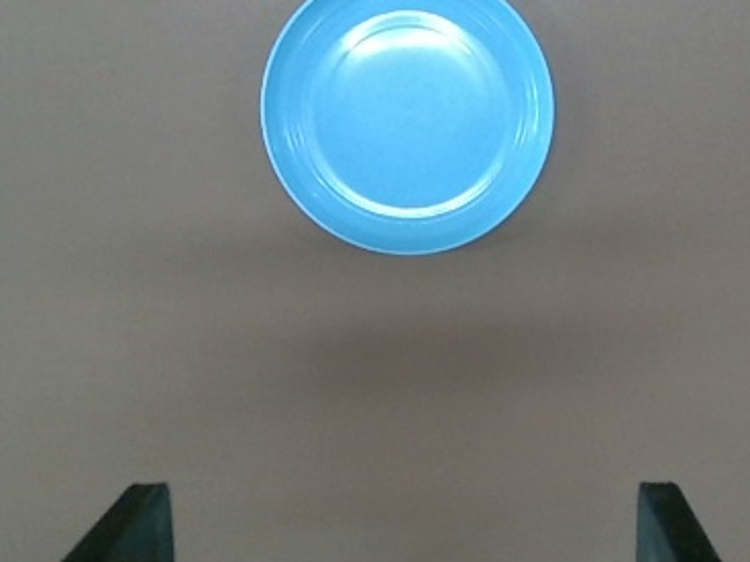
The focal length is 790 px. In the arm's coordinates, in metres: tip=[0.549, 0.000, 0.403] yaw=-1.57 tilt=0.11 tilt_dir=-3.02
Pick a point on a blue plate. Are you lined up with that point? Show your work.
Blue plate: pixel (406, 96)
Where the gripper would land: (434, 177)
Error right in the picture ≈ -0.019 m
Error up in the picture ≈ 0.057 m
Picture right, in the arm's axes = (cos(yaw), sin(yaw)) = (cos(-1.57), sin(-1.57)) = (0.001, -1.000)
Picture up, in the arm's axes = (-sin(yaw), cos(yaw)) = (1.000, 0.001)
Move = error right × picture right + error up × picture up = -0.019 × (0.001, -1.000) + 0.057 × (1.000, 0.001) = (0.057, 0.019) m
New position = tip + move = (0.549, 0.000) + (0.057, 0.019) = (0.606, 0.019) m
Length of the move = √(0.057² + 0.019²) = 0.060 m
Lined up (within 0.02 m)? 0.060 ≥ 0.02, so no
